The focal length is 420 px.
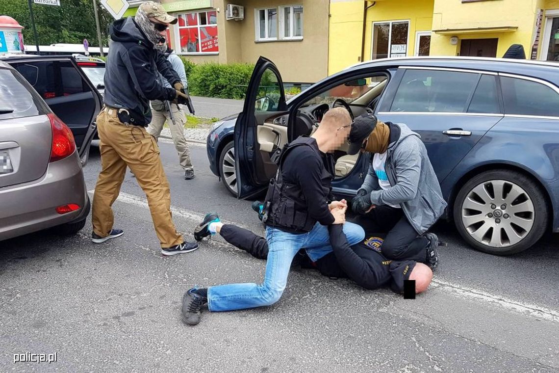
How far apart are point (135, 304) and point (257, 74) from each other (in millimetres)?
2372

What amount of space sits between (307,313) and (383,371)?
2.17 feet

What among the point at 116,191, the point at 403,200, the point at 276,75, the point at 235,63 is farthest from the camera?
the point at 235,63

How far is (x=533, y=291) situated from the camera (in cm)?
300

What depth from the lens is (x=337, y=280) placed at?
3197mm

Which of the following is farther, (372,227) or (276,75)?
(276,75)

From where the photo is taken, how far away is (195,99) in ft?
53.6

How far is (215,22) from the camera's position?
20.2m

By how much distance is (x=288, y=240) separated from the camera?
2834 millimetres

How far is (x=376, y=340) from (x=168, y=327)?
1265mm

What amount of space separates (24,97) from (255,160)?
209cm

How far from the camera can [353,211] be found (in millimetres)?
3973

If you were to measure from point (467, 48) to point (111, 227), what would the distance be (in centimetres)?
1308

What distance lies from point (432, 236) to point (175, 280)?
1997mm

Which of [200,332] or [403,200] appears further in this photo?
[403,200]

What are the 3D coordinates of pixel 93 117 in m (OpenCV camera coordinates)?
(-2.26, -0.84, 5.17)

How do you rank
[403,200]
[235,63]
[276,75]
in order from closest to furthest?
[403,200], [276,75], [235,63]

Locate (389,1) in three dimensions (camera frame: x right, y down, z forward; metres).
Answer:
(3.85, -6.50, 14.93)

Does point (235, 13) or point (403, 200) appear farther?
point (235, 13)

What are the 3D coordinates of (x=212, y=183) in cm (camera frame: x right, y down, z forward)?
(-91, -4, 573)

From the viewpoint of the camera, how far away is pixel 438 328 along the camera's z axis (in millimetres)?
2604

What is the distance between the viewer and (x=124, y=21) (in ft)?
11.0

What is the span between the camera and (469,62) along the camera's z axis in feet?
12.2
